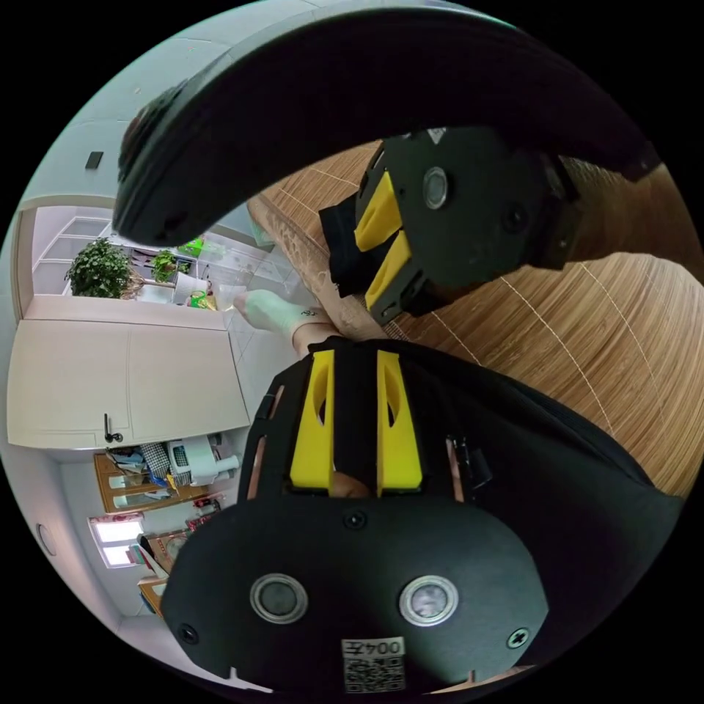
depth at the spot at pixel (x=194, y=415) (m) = 1.375
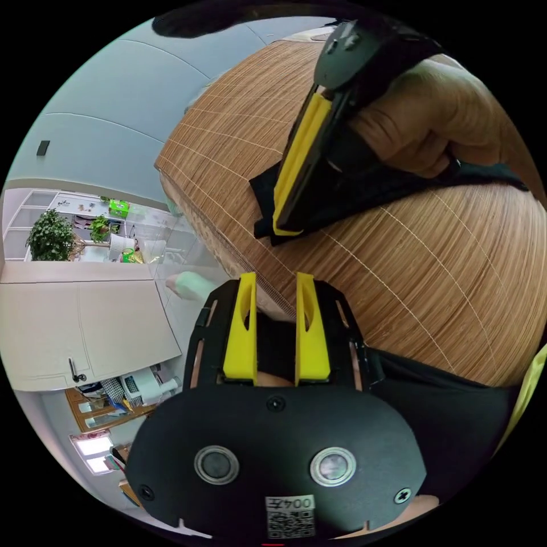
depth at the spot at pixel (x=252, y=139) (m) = 0.292
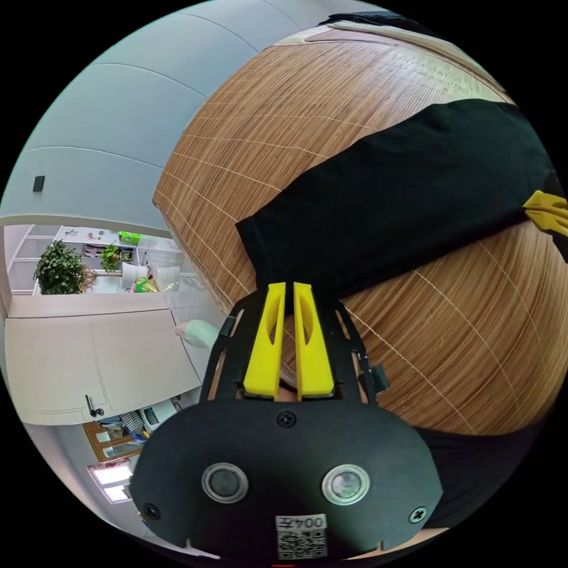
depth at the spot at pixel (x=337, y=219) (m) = 0.186
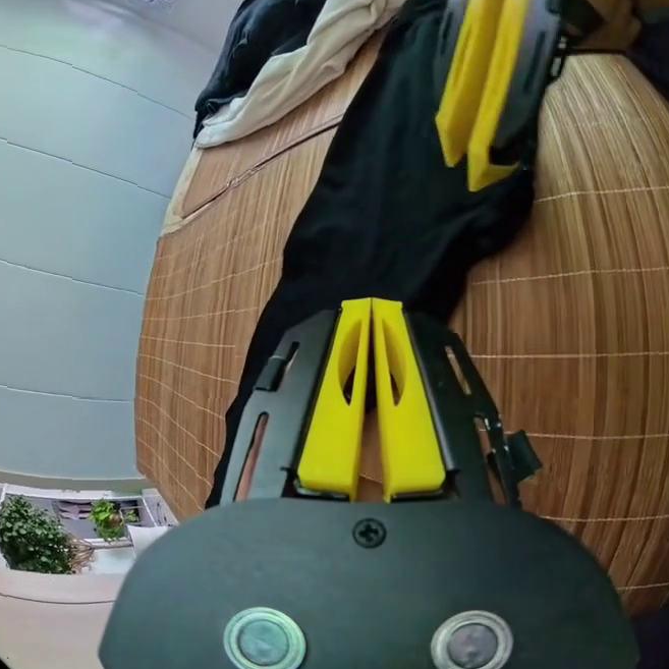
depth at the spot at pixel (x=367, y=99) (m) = 0.356
